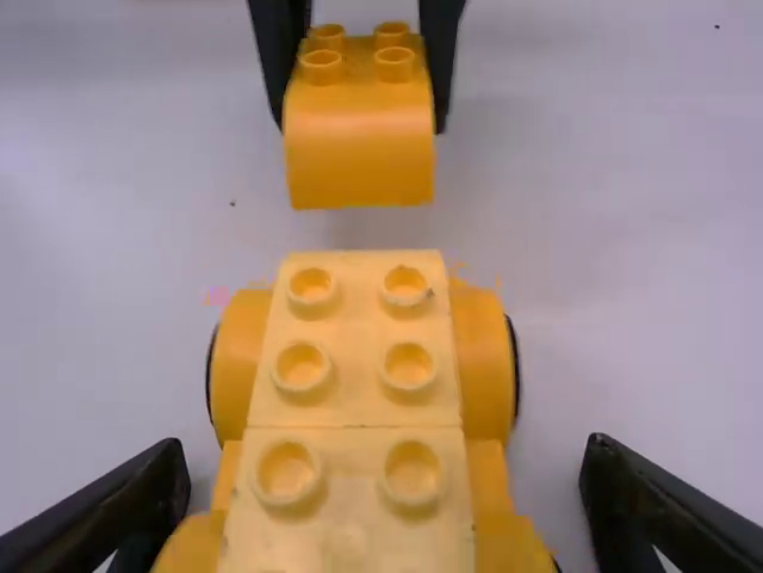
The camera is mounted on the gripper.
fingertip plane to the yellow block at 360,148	3.5 cm
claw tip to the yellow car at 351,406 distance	3.1 cm
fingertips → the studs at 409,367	3.0 cm
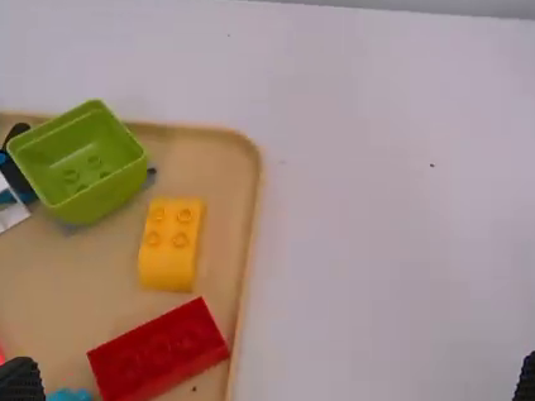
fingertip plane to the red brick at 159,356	12.0 cm
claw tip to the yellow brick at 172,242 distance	20.3 cm
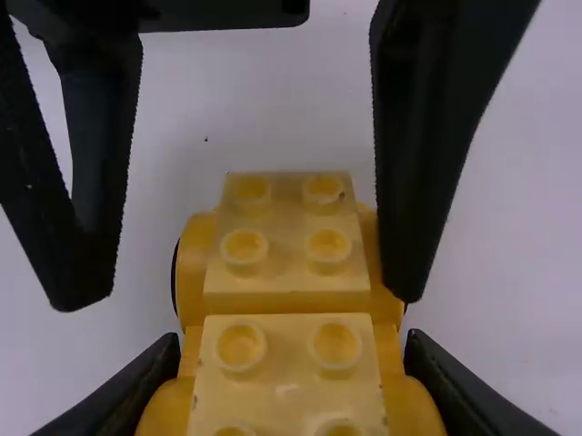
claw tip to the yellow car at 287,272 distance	3.4 cm
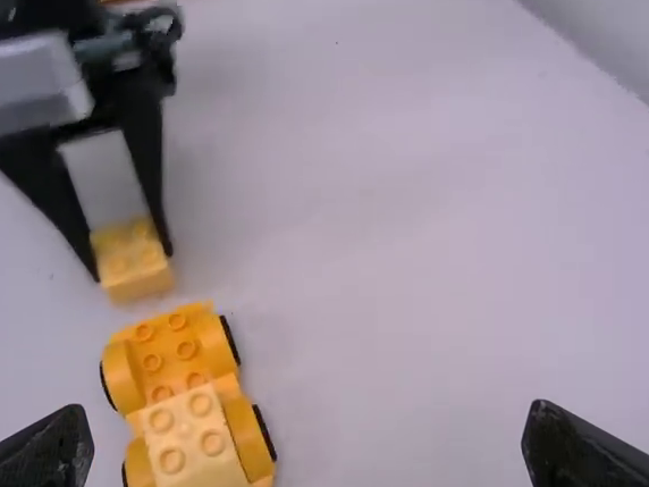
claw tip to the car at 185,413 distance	10.0 cm
